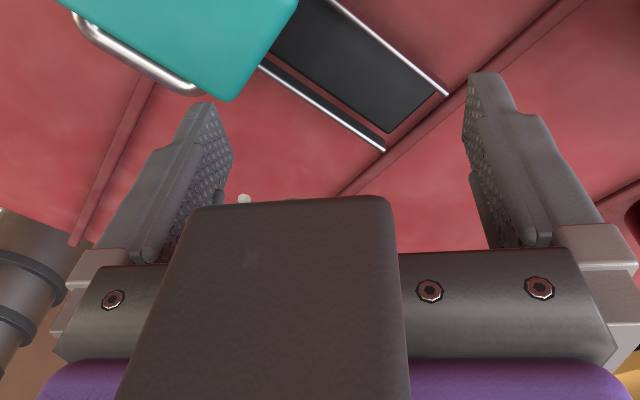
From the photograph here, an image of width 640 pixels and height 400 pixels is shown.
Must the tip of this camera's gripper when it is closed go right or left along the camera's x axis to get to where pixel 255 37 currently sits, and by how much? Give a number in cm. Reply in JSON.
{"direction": "left", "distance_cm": 3.3}

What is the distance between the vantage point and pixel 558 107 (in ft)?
0.816

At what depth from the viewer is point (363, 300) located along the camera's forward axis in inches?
1.74

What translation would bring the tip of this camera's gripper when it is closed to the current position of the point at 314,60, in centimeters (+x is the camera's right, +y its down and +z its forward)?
(-1.1, -4.5, 6.1)

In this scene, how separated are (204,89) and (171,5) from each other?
3.6 centimetres

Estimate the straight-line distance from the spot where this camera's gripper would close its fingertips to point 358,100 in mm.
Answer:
84

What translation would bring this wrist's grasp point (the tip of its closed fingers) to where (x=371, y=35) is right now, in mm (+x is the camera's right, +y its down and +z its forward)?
(18, -49, 38)

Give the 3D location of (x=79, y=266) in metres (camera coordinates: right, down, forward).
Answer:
(-0.060, 0.016, 0.097)

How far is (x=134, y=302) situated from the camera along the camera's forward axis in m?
0.076

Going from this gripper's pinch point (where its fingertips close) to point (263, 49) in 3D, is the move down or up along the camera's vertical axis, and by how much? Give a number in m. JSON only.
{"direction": "up", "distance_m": 0.029}

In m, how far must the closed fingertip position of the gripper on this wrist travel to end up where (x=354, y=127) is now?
0.081

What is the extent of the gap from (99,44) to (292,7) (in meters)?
0.102

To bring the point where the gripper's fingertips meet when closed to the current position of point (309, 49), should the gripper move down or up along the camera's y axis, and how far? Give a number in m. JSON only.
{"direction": "up", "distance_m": 0.049}

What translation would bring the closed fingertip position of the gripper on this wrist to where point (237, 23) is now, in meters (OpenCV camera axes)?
(-0.039, -0.035, -0.005)

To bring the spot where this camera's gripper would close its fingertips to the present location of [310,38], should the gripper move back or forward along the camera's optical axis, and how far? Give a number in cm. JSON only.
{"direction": "forward", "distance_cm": 5.2}

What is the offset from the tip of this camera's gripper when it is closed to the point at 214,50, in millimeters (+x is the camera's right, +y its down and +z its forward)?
(-50, -28, 3)

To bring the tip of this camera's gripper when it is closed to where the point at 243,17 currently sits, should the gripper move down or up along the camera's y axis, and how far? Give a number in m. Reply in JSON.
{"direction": "up", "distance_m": 0.037}

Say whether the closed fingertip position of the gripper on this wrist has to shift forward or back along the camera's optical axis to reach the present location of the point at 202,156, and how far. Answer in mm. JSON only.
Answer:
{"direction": "back", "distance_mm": 20}

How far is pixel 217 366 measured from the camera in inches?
1.63

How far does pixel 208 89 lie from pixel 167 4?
0.036 metres
